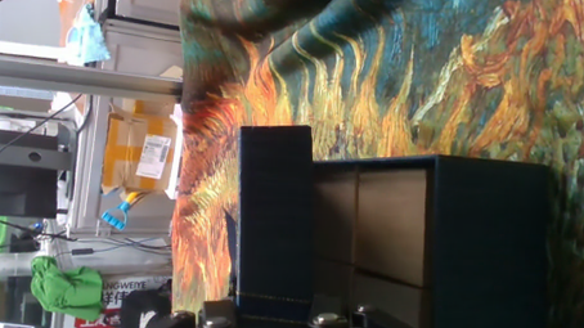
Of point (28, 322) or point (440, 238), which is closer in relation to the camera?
point (440, 238)

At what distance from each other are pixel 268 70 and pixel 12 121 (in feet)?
6.34

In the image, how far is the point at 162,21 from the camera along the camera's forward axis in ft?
5.92

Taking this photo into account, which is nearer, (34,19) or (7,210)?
(7,210)

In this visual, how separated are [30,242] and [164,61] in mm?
1982

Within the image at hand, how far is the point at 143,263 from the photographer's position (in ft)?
9.60

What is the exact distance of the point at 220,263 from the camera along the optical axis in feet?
2.32

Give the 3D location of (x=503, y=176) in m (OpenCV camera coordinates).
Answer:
(0.102, 0.006, 0.283)

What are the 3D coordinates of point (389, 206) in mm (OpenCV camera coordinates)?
(51, 22, 306)

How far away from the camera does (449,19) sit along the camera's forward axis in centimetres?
37.0

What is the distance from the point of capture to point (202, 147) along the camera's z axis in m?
0.75

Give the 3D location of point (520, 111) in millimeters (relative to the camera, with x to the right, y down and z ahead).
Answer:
(123, -29, 317)

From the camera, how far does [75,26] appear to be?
1871 mm

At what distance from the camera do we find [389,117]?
0.42 metres

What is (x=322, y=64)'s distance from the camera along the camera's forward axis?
509mm

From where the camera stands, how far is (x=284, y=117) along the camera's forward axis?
571 mm

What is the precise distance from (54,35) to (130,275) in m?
1.21

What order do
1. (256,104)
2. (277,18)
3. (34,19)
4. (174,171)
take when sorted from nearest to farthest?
1. (277,18)
2. (256,104)
3. (174,171)
4. (34,19)

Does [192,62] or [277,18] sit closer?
[277,18]

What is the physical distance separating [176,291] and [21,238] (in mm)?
2945

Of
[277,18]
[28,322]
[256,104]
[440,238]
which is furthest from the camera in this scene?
[28,322]

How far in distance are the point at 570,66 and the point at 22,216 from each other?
78.04 inches

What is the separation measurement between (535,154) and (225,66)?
1.418ft
